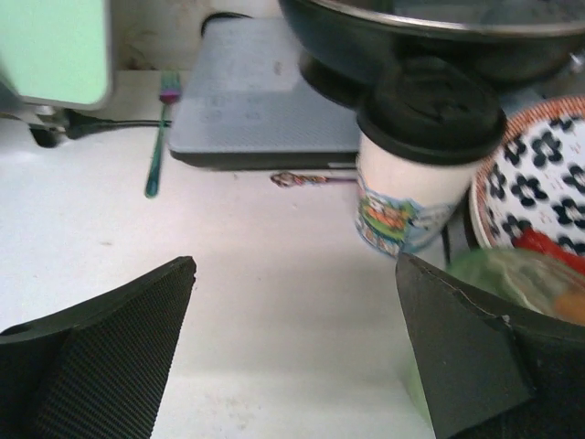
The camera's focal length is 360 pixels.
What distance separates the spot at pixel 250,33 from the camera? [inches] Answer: 17 inches
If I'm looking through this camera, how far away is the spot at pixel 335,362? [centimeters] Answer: 23 centimeters
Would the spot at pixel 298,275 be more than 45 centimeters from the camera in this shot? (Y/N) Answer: N
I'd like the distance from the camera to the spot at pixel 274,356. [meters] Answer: 0.23 meters
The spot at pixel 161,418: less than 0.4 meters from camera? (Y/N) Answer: Y
